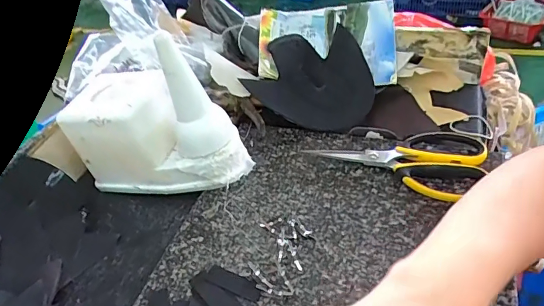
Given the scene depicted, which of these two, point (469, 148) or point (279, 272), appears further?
point (469, 148)

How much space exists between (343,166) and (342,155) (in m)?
0.01

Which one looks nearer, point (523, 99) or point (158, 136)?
point (158, 136)

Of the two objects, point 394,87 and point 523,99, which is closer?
point 394,87

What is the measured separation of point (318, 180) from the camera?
0.52 meters

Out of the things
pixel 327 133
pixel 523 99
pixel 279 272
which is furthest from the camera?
pixel 523 99

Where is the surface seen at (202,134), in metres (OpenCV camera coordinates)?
(-0.082, -0.022, 0.507)

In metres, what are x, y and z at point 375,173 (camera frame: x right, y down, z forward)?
(0.125, 0.024, 0.520)

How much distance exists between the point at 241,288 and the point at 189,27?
0.45 m

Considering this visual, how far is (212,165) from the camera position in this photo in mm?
516

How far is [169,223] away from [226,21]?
0.33 meters

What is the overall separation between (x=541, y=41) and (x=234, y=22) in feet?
7.74

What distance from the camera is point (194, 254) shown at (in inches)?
18.24

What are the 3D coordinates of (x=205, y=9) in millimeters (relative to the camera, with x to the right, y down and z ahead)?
(-104, -225, 677)

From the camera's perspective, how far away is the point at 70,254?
497 mm

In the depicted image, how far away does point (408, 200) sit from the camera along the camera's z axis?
48.2 centimetres

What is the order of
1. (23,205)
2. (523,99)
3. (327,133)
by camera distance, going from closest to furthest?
(23,205), (327,133), (523,99)

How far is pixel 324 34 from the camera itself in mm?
671

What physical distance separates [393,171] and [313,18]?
0.31m

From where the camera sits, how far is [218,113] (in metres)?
0.52

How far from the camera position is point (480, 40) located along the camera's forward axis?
62.2 centimetres

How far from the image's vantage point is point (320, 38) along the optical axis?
670 millimetres

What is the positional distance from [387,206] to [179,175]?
0.25 m
